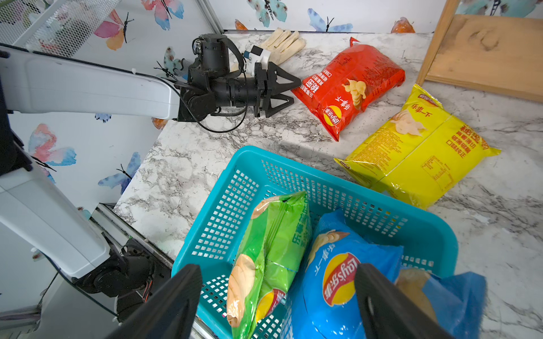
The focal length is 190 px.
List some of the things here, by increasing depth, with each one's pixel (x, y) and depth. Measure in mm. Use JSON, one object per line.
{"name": "blue chip bag", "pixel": [456, 303], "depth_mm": 136}
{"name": "blue chip bag", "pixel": [321, 302], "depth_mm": 155}
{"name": "green chip bag", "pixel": [275, 239], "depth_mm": 202}
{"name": "yellow chip bag", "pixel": [424, 150], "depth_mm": 305}
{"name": "red chip bag", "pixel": [360, 74], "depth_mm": 390}
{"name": "turquoise plastic basket", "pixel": [253, 174], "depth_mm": 408}

